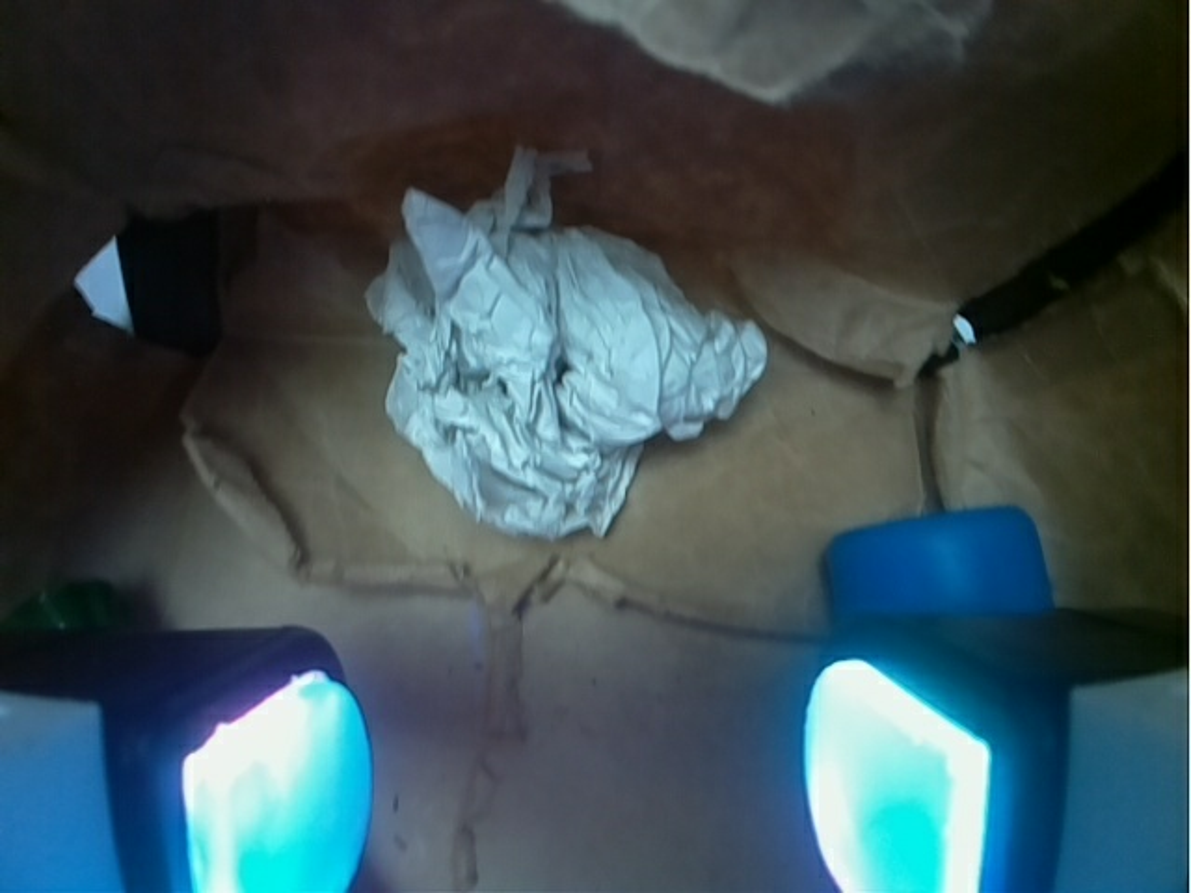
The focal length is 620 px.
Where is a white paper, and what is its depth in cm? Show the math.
Pixel: (555, 348)
Edges: (423, 454), (627, 243)
Size in the image = √((627 − 423)² + (454 − 243)²) = 293 px
Physical size ≈ 5.0 cm
Depth = focal length × physical size / size in the image = 620 × 5.0 / 293 = 10.6 cm
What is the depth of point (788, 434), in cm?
13.1
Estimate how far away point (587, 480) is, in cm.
11.0
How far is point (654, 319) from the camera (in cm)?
9.8
